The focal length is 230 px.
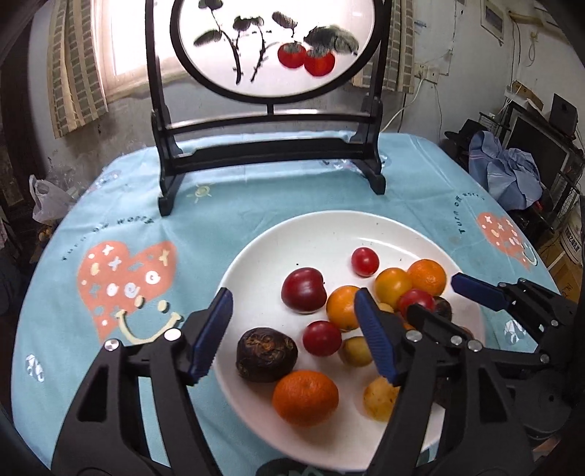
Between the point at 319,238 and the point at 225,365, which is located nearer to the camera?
the point at 225,365

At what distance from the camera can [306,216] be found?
246mm

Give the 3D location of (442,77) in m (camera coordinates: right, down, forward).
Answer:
(0.786, -0.808, 0.764)

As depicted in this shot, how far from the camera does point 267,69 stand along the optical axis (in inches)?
10.03

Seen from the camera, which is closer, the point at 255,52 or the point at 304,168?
the point at 255,52

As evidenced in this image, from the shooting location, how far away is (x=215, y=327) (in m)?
0.089

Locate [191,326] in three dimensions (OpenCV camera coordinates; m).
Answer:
(-0.042, 0.040, 0.081)

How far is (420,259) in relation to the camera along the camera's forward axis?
231 mm

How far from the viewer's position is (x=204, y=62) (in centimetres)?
24.0

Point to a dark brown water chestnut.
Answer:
(266, 354)

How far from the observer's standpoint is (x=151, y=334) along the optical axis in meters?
0.170

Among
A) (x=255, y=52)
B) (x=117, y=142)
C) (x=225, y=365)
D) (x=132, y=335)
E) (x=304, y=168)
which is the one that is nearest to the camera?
(x=225, y=365)

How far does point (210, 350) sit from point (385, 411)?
12.6 cm

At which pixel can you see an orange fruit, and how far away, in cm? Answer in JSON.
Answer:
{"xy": [342, 308], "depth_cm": 16.7}

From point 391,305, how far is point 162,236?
272 mm

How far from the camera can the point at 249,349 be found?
0.144m

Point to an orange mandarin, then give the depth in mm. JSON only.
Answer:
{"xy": [305, 397], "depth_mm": 113}

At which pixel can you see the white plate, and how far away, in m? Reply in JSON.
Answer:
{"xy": [256, 256], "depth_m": 0.213}

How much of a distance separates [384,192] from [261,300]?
27.1 cm

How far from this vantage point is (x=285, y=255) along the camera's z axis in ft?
0.762

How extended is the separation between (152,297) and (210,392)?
11.7cm

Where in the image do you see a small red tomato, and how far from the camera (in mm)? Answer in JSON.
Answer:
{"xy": [322, 338], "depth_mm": 150}
